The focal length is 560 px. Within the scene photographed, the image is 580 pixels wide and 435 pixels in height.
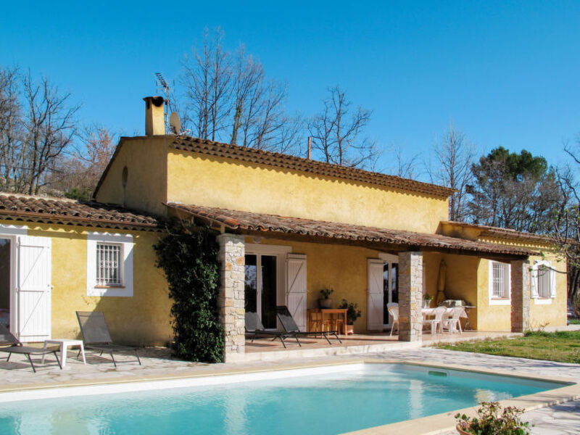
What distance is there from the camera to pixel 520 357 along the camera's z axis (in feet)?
40.5

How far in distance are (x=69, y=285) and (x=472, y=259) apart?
12272 millimetres

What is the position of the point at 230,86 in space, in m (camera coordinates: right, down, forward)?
(-2.90, -6.42, 27.69)

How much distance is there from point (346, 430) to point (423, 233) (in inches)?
467

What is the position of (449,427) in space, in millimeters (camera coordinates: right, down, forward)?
(1714, 2250, 6047)

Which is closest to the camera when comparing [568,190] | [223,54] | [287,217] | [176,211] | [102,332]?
[102,332]

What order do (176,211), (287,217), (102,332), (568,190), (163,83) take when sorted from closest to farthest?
(102,332)
(176,211)
(287,217)
(163,83)
(568,190)

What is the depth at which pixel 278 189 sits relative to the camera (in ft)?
48.7

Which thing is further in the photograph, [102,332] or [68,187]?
[68,187]

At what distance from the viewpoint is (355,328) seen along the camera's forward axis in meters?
16.2

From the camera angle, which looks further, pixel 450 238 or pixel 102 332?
pixel 450 238

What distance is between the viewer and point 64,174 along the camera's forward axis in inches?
1096

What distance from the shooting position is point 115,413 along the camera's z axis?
7.38 m

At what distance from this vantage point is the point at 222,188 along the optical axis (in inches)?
542

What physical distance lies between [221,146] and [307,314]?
495 cm

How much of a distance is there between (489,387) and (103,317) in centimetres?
690

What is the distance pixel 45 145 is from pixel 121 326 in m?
16.3

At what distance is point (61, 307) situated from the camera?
11180 mm

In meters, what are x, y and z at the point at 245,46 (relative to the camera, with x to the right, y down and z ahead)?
(-2.22, -8.53, 28.06)

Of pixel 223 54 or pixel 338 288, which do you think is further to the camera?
pixel 223 54

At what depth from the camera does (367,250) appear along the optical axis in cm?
1683

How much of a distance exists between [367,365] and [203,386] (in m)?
3.66

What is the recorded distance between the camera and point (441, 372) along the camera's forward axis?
10.3 m
